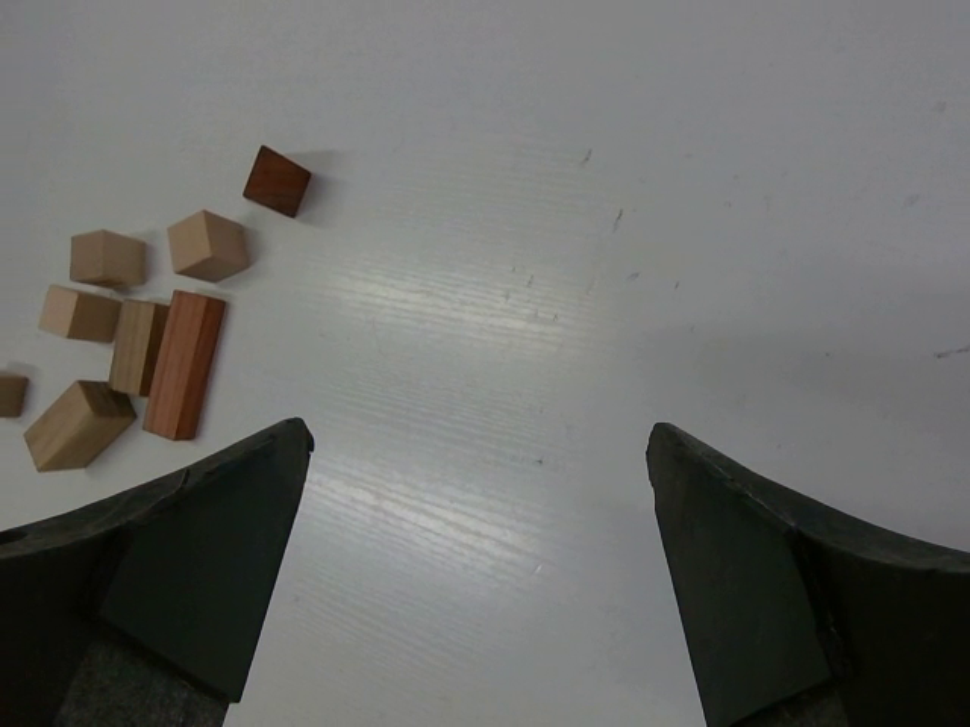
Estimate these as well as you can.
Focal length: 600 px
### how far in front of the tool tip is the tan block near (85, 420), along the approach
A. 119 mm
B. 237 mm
A

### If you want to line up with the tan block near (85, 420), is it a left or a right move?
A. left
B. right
A

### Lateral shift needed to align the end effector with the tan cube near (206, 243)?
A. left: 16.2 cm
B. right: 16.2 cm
A

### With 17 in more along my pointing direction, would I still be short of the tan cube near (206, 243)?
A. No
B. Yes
A

